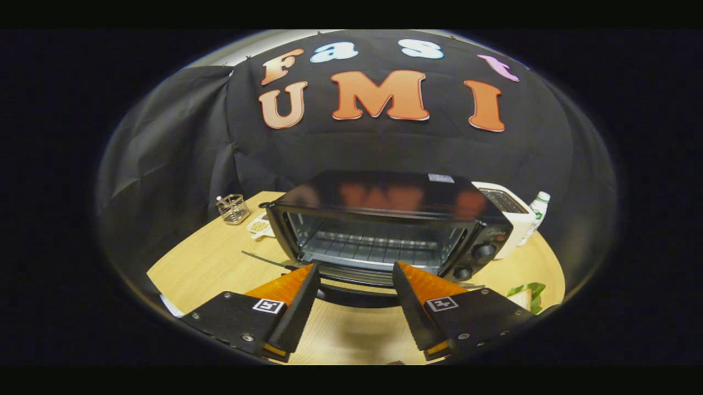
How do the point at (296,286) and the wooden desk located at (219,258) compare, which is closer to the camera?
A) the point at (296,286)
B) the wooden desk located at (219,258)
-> A
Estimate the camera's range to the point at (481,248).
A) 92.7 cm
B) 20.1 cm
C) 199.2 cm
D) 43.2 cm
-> B
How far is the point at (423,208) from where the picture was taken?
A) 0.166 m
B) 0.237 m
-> B
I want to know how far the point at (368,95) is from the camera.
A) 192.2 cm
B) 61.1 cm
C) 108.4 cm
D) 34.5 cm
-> B
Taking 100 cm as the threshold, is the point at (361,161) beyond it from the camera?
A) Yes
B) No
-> B
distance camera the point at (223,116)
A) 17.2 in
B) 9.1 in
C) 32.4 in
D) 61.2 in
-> C
